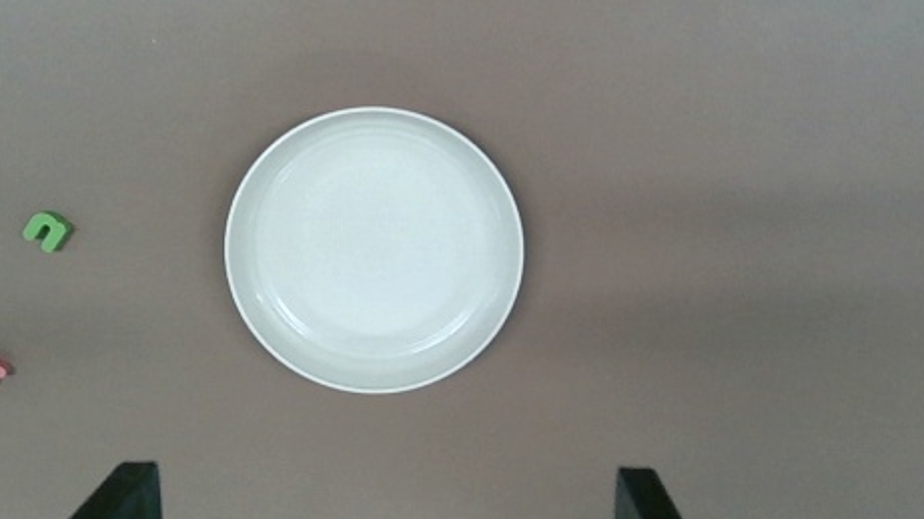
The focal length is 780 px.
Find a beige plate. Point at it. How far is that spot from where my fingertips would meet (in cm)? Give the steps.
Where the fingertips would meet: at (394, 485), depth ≈ 16.4 cm
Beige plate: at (375, 251), depth ≈ 53.6 cm
Ahead = object depth - fingertip depth = 53.6 - 16.4 = 37.2 cm
Right of the fingertips ≈ -3.8 cm
Down from the fingertips ≈ -2.7 cm
Total distance = sqrt(ahead^2 + right^2 + down^2) = sqrt(37.2^2 + (-3.8)^2 + (-2.7)^2) = 37.5 cm
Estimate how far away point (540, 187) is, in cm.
53.4
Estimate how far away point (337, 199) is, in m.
0.527
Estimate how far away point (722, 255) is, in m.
0.547
